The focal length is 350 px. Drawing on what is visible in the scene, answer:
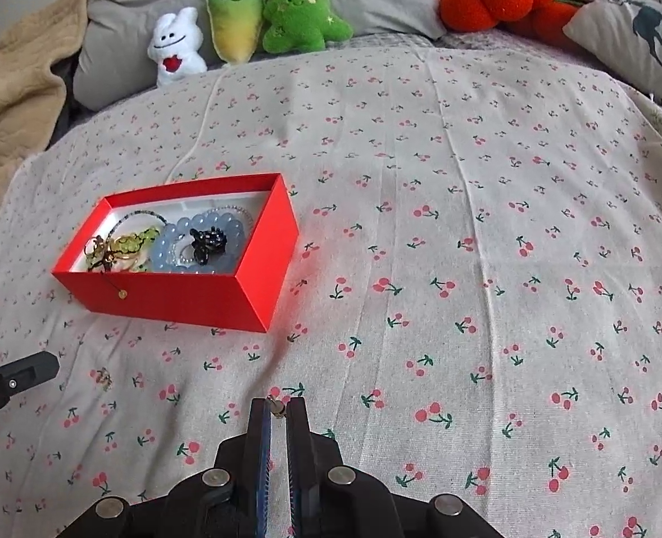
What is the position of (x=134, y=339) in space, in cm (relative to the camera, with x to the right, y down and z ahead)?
(-14.4, 4.9, 22.1)

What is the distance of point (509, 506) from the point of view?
0.12 metres

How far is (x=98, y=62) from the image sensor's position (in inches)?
24.36

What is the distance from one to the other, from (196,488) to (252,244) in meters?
0.14

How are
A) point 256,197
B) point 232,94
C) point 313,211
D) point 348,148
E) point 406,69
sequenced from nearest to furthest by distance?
point 256,197 < point 313,211 < point 348,148 < point 406,69 < point 232,94

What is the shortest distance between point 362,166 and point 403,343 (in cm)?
16.8

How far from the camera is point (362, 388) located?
172 mm

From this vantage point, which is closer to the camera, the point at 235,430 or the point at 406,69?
the point at 235,430

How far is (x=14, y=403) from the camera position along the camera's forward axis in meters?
0.19

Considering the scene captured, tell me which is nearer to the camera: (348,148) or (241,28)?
(348,148)

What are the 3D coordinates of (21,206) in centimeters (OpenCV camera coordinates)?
(-64.3, -16.8, 50.8)

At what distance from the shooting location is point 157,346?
0.698ft

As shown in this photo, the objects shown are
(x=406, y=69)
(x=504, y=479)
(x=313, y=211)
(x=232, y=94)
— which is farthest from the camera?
(x=232, y=94)

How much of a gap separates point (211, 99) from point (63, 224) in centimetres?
27.0

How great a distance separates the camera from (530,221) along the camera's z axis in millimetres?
230

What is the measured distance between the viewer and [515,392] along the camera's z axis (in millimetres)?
155

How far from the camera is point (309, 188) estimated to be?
0.29m

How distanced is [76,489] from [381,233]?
277mm

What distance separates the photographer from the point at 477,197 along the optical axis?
0.25m

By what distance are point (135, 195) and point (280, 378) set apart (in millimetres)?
206

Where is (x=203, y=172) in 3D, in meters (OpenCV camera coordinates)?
(-0.128, -0.104, 0.334)

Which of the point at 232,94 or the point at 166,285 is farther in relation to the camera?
the point at 232,94

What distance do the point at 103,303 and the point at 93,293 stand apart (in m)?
0.01
